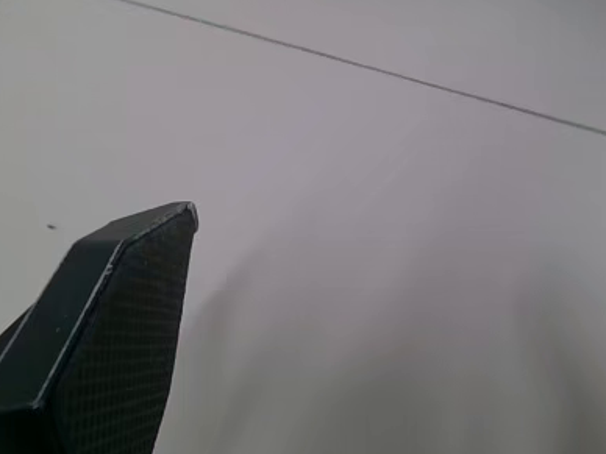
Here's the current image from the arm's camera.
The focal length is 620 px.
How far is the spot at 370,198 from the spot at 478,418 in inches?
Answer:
2.8 inches
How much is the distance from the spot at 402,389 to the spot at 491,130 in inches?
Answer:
4.1 inches
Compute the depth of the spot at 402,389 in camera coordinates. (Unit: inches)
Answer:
5.4 inches
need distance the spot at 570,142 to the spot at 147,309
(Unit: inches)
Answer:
6.5 inches
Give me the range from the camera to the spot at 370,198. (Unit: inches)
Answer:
7.1 inches
